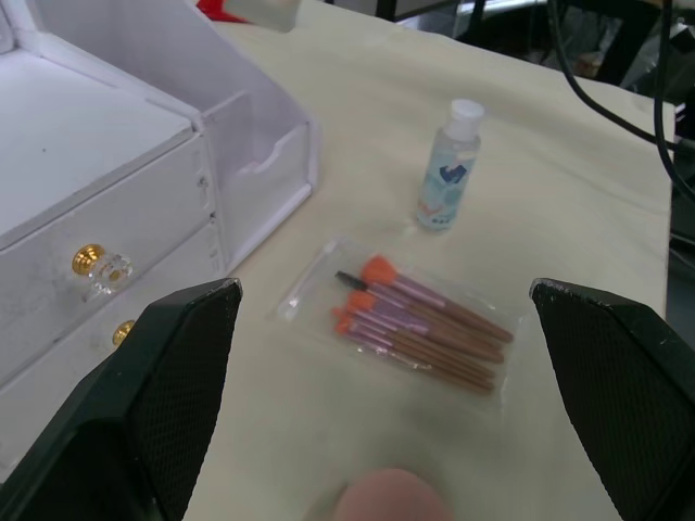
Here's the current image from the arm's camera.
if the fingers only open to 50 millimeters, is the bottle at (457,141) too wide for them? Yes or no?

no

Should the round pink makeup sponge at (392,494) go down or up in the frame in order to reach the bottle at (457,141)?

up

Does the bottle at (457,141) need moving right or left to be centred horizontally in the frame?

left

